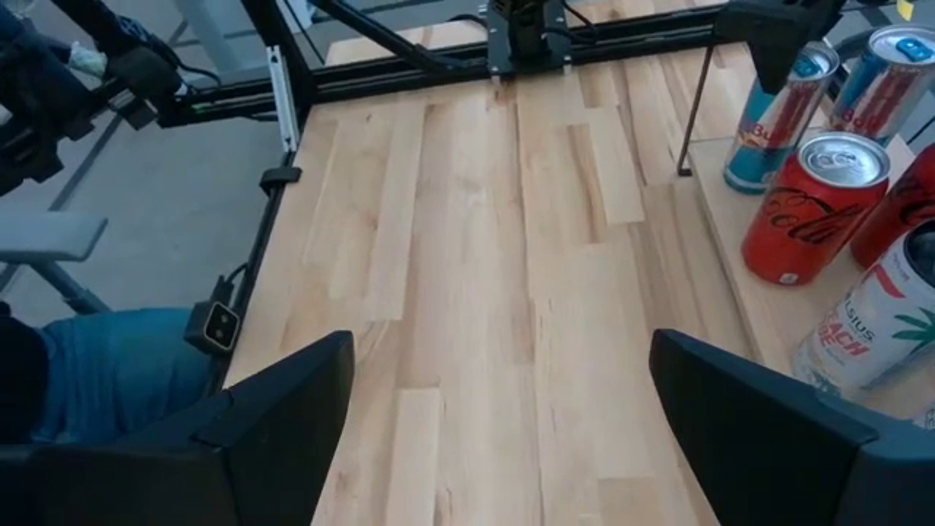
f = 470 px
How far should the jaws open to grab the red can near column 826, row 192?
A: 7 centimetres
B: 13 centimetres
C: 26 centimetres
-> A
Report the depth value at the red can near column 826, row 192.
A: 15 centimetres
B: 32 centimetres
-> B
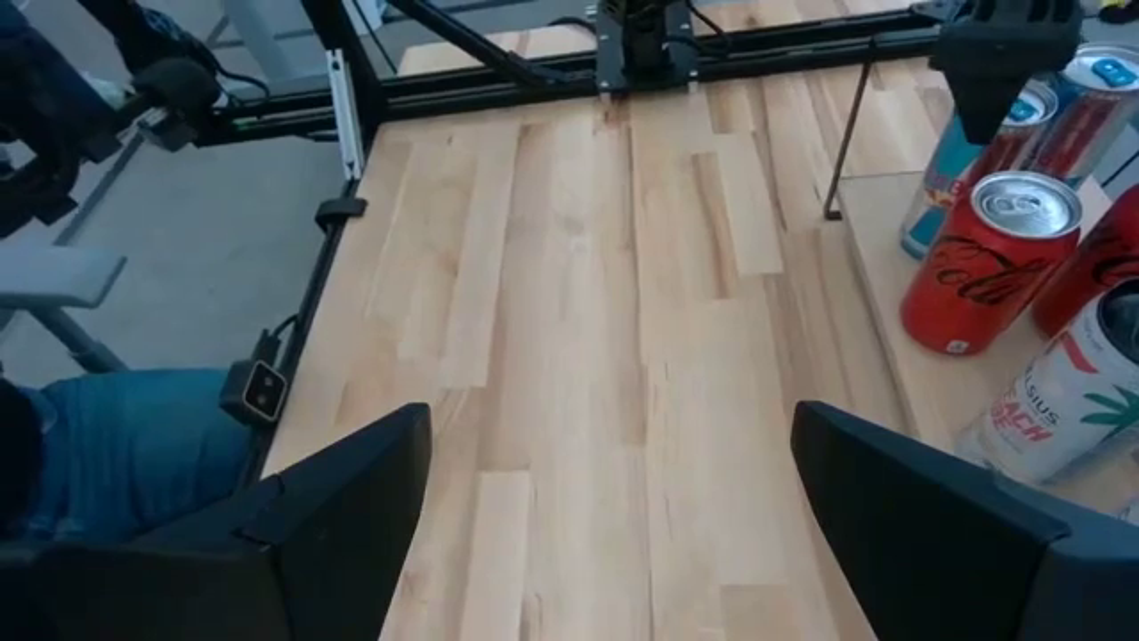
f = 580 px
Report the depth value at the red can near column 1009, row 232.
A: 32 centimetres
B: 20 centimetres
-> A
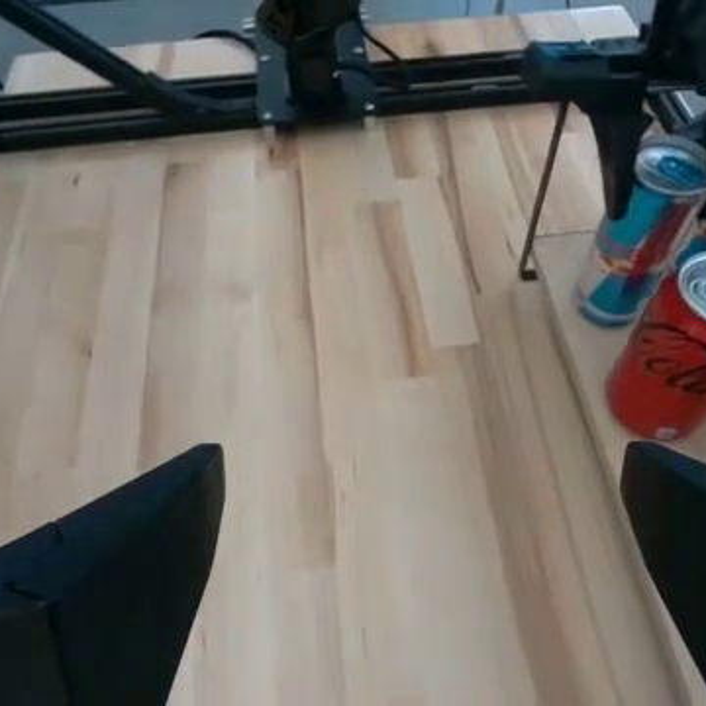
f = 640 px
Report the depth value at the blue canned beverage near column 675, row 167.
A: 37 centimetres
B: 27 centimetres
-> A
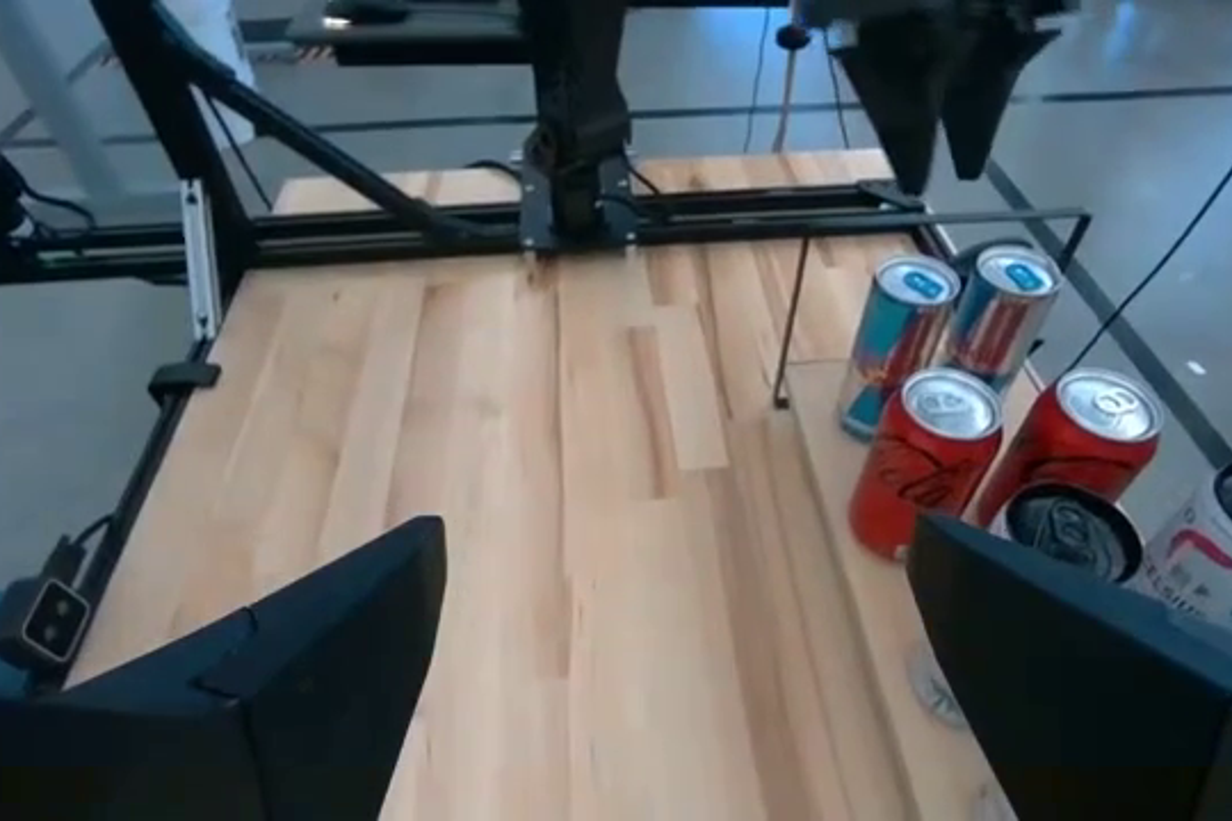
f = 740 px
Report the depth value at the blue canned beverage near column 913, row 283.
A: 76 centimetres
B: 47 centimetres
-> B
